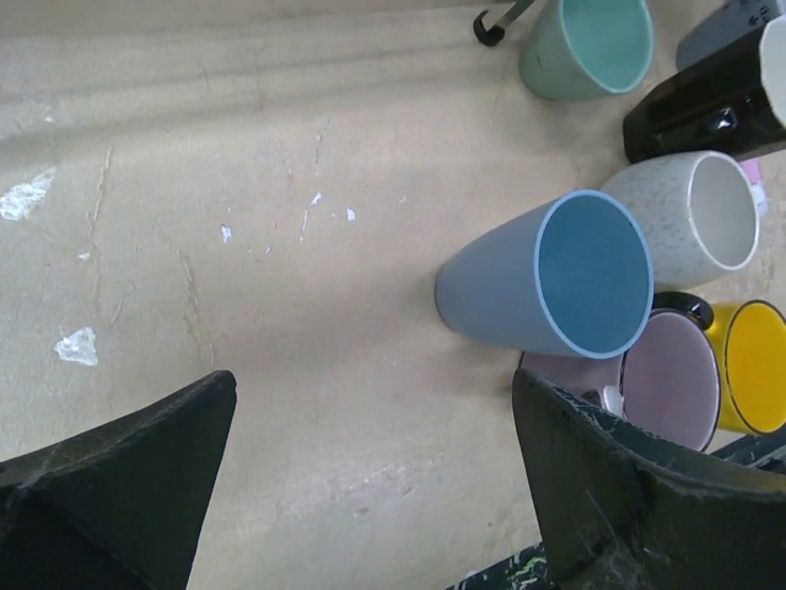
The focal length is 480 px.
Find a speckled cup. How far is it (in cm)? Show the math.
Pixel: (676, 196)
Edges: (661, 157), (720, 275)
Span in the image = √((720 - 661)² + (275 - 157)²) = 132 px
Actual span ≈ 8.5 cm
Depth = focal length × actual span / span in the image = 480 × 8.5 / 132 = 30.9 cm
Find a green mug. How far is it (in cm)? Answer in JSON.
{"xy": [580, 66], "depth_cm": 29.4}
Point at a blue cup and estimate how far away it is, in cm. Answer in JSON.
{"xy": [555, 282], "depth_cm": 28.4}
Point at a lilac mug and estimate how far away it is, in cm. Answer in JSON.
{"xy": [667, 380], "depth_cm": 30.5}
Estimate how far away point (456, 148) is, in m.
0.320
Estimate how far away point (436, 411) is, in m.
0.294
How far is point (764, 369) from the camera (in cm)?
33.8
